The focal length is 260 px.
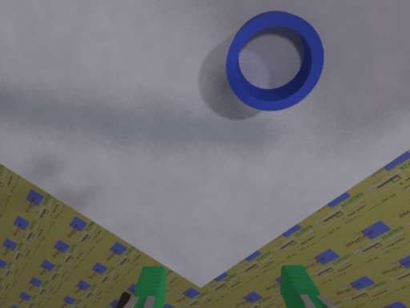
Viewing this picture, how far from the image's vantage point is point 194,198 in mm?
444

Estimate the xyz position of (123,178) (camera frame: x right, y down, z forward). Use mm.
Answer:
(-137, 41, 446)

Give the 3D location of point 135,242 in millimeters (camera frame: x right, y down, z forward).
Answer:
(-139, 175, 525)

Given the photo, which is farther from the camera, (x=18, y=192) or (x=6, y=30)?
(x=18, y=192)

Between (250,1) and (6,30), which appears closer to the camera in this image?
(250,1)

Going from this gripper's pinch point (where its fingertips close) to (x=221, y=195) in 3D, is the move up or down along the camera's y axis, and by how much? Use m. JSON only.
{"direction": "down", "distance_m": 0.032}

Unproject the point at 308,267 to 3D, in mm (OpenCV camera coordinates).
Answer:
(527, 576, 1344)

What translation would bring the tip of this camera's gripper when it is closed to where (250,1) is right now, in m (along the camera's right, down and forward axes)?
(0.045, -0.202, 0.216)

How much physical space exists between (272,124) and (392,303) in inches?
62.40

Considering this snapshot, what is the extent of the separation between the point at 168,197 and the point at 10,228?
5.270ft

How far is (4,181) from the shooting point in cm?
137.3

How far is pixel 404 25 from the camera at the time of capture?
28.1cm

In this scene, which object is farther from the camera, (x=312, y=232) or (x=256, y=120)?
(x=312, y=232)

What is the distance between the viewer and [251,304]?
5.162 feet

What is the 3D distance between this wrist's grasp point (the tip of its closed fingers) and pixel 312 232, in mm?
1292

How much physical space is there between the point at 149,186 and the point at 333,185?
0.289m

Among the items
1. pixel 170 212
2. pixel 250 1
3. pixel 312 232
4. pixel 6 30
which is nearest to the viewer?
pixel 250 1

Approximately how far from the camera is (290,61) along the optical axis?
0.315 meters

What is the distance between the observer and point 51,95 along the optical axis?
1.271ft

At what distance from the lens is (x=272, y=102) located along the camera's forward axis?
11.59 inches

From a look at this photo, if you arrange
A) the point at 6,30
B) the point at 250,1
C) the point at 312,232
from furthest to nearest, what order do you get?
the point at 312,232, the point at 6,30, the point at 250,1

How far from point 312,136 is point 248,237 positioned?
21.5cm

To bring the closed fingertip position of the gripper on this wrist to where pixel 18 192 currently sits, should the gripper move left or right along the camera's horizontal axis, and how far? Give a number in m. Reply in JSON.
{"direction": "left", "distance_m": 0.988}

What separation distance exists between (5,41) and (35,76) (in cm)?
5.4

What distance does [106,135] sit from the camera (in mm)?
408

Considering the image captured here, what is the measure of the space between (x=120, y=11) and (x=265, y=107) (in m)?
0.207

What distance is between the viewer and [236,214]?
0.447 m
